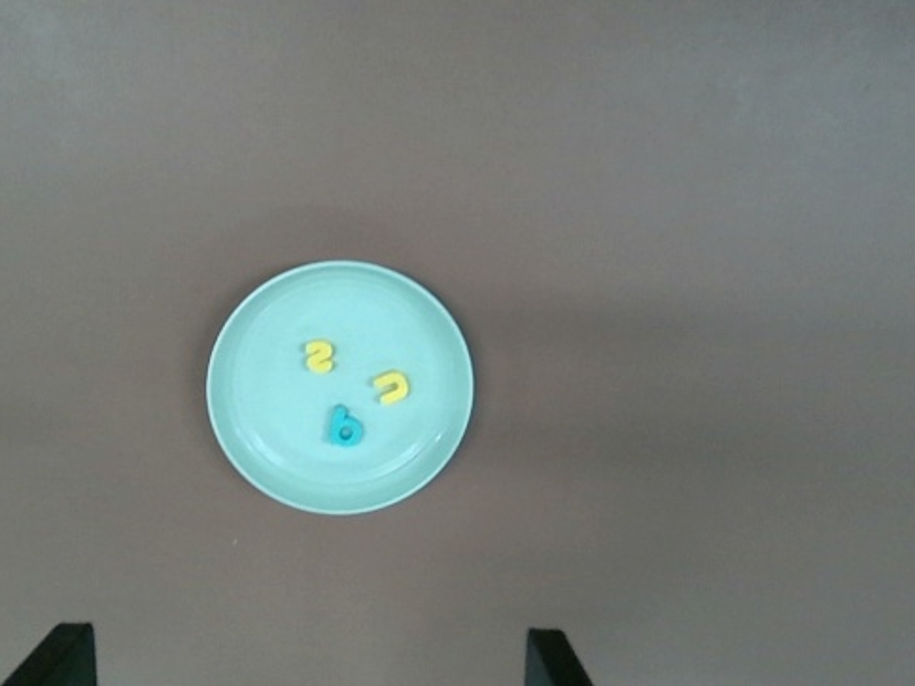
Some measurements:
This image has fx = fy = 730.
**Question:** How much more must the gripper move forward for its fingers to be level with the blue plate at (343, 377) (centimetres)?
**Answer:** I'd say 40.2 centimetres.

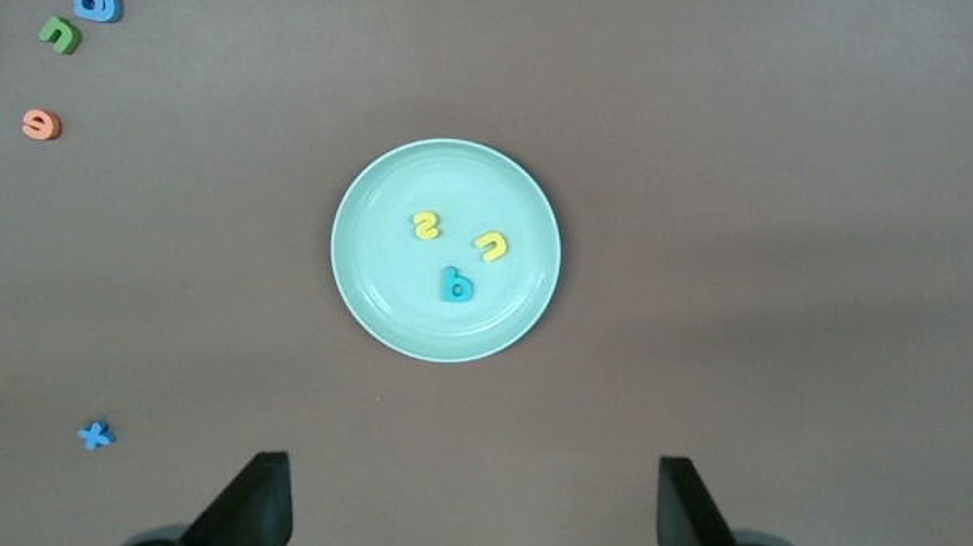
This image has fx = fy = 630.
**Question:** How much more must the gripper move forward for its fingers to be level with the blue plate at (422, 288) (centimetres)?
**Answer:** I'd say 40.2 centimetres.

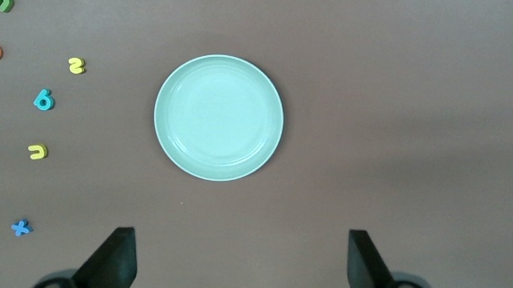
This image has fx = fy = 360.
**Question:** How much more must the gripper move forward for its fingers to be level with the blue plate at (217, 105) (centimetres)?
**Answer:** I'd say 41.1 centimetres.

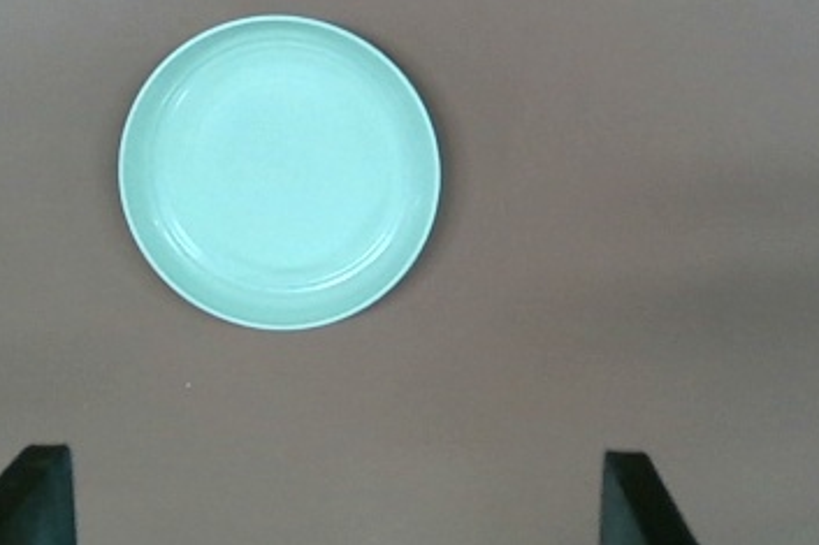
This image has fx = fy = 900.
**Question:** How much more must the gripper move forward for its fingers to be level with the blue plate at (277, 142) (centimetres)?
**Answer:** I'd say 41.1 centimetres.

